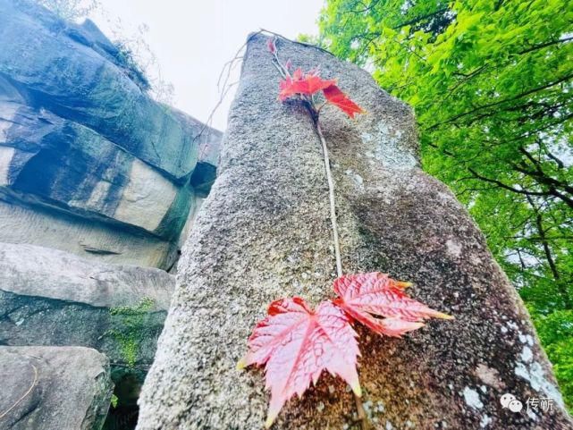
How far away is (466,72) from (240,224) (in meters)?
2.78

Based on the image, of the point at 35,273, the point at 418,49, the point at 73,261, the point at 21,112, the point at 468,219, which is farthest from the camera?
the point at 21,112

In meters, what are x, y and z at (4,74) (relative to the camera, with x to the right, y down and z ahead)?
(-4.77, -2.38, 4.14)

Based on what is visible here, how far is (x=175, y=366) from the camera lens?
640 millimetres

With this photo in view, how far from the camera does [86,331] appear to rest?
3.24m

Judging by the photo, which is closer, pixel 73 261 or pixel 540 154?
pixel 73 261

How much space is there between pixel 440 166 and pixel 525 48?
1.32 meters

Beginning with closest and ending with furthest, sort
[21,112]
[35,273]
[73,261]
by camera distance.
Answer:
[35,273] < [73,261] < [21,112]

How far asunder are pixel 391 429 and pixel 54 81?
654 centimetres

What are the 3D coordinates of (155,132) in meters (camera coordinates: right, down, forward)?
(-3.06, -1.93, 5.75)

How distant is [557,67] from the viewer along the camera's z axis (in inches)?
94.2

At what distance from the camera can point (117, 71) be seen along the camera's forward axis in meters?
5.09

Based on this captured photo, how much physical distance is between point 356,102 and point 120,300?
13.6 feet

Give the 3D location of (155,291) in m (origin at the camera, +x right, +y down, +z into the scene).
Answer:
(-2.33, 1.37, 4.37)

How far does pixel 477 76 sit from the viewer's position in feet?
7.68

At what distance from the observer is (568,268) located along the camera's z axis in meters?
4.21

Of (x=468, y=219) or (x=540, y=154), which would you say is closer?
(x=468, y=219)

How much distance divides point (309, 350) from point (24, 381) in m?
3.03

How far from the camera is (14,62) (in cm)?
412

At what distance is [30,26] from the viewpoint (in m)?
4.27

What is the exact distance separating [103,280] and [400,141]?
14.4 ft

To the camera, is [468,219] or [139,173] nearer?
[468,219]

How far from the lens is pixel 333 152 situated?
4.38ft
